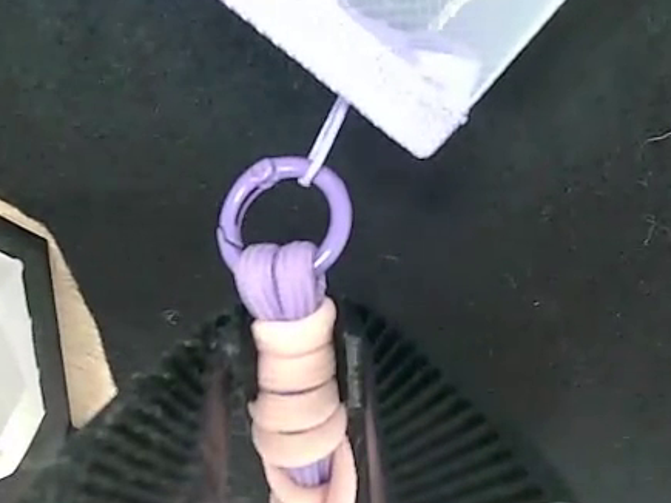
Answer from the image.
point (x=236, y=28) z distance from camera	14 cm
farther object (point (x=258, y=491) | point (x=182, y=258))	point (x=258, y=491)
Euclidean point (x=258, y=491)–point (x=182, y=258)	8 cm
